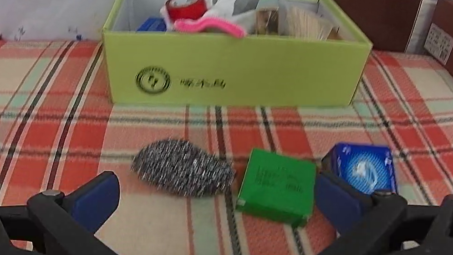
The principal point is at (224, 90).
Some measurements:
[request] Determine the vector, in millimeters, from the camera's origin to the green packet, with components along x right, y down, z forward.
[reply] (50, 77, 267)
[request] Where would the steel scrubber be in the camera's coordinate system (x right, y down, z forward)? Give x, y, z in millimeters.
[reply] (-25, 61, 253)
